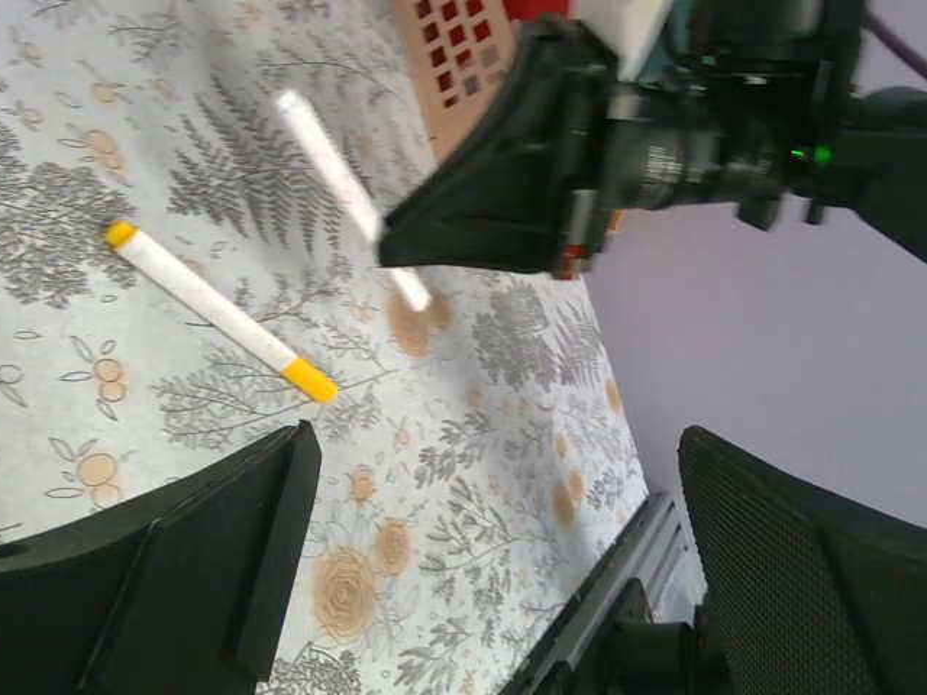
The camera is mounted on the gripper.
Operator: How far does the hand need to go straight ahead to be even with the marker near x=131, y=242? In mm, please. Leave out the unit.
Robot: 105
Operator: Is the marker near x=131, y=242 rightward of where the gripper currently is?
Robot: nope
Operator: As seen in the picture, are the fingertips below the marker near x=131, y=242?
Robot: yep
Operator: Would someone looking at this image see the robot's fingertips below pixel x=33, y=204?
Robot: yep
